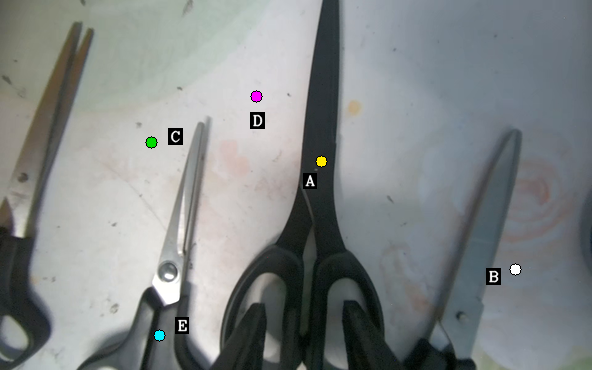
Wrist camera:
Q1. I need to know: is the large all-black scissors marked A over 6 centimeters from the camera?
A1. Yes

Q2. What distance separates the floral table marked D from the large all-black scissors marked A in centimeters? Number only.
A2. 4.0

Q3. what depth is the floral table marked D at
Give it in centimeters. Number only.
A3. 9.5

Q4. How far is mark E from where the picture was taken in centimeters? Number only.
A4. 9.3

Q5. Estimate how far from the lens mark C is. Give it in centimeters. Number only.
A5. 9.6

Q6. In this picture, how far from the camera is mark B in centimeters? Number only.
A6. 9.6

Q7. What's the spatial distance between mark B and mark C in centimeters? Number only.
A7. 17.7

